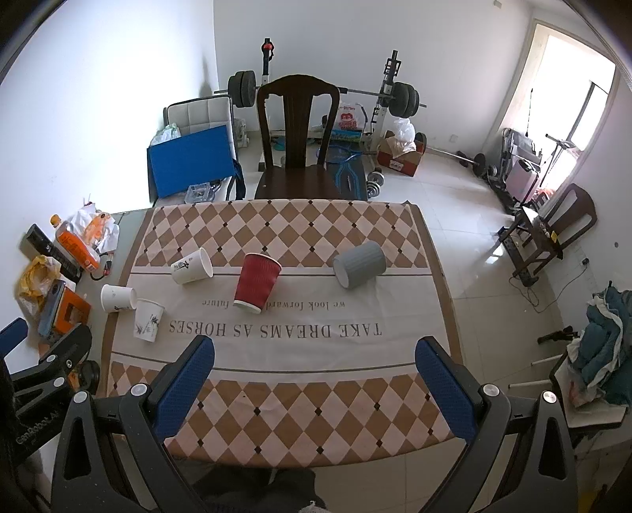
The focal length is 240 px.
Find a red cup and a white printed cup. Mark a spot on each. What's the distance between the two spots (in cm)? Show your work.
Red cup: pixel (260, 269), depth ≈ 49.8 cm
White printed cup: pixel (150, 312), depth ≈ 44.3 cm
Gap in the image plane ≈ 26.6 cm
Depth gap = 49.8 − 44.3 = 5.5 cm
Distance = √(gap in the image plane² + depth gap²) = √(26.6² + 5.5²) = 27.2 cm
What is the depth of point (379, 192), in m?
1.761
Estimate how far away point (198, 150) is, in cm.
105.1
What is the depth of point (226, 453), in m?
0.358
